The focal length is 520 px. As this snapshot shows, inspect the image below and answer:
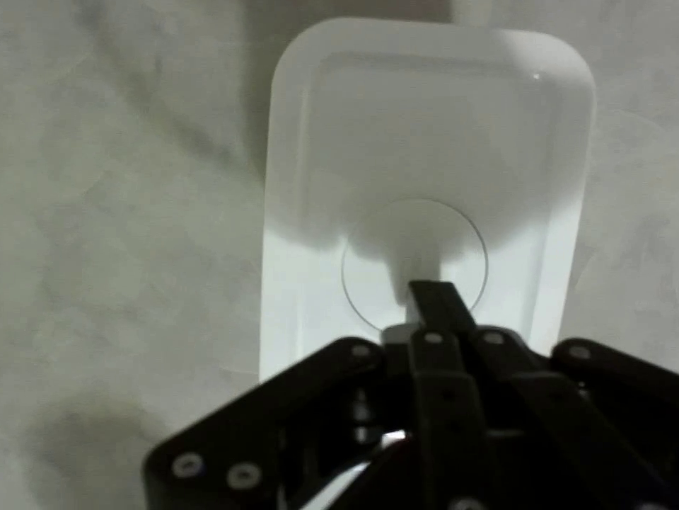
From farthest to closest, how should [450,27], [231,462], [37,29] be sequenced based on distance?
[37,29]
[450,27]
[231,462]

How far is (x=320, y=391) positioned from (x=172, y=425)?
0.31 meters

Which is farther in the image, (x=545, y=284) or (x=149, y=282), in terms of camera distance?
(x=149, y=282)

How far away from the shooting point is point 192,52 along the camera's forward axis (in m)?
0.32

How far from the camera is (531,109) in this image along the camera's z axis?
16.5 cm

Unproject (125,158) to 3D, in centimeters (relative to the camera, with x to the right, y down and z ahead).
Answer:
(-13.7, -6.2, 33.5)

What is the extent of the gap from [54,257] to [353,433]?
30.2 cm

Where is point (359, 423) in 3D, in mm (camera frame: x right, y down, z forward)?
(5, 40, 123)

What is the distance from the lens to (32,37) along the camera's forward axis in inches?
12.56

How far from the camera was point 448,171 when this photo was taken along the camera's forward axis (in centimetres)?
17.1

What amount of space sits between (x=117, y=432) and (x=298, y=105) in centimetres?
31.5

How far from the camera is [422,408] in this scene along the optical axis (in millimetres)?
93

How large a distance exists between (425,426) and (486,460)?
0.01 meters

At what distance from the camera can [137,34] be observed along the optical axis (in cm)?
31.7

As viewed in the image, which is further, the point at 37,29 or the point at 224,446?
the point at 37,29

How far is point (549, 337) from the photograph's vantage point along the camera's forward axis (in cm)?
18.3

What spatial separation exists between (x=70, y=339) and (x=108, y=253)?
0.07 m

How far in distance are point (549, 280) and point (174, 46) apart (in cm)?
26.2

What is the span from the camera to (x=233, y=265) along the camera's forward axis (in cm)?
35.0

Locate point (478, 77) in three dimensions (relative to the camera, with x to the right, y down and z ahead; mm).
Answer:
(44, -56, 163)

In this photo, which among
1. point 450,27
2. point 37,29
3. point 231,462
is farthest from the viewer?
point 37,29

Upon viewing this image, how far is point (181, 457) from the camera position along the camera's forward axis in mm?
87
